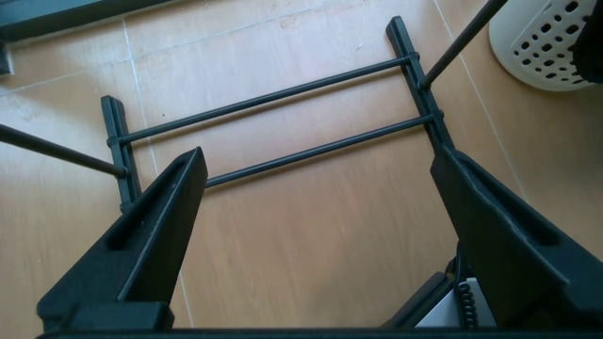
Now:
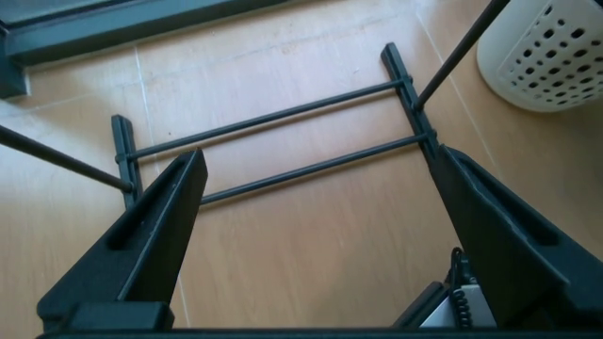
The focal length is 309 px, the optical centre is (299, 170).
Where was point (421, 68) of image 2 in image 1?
[428, 43]
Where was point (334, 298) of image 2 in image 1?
[335, 283]
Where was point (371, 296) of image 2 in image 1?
[372, 281]
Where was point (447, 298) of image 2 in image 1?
[451, 292]
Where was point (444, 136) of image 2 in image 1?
[450, 116]
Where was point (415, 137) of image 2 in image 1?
[420, 118]
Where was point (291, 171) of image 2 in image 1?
[291, 155]
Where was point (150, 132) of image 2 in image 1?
[142, 113]
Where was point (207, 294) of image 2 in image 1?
[207, 279]
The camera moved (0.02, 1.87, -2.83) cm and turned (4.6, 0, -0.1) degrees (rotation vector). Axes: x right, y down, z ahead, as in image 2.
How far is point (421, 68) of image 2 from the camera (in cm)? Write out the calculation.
In image 1: (428, 43)
Lens distortion: small
Without the rotation = (428, 43) rotated by (-4.6, 0, 0.1) degrees = (424, 71)
Shift in x = 424 - 421 = 3 px, too small to triangulate
Depth by eye ≈ 84.4 cm
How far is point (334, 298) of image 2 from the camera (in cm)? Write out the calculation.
In image 1: (335, 283)
Lens distortion: small
Without the rotation = (335, 283) rotated by (-4.6, 0, 0.1) degrees = (336, 312)
Shift in y = 312 - 298 = 14 px
Pixels from centre = 312 - 170 = 142 px
Depth = (focal length × move down - pixels from centre × move ahead) / shift = (309 × 1.87 - 142 × (-2.83)) / 14 = (577.83 - (-401.86)) / 14 = 979.69 / 14 = 70.0 cm
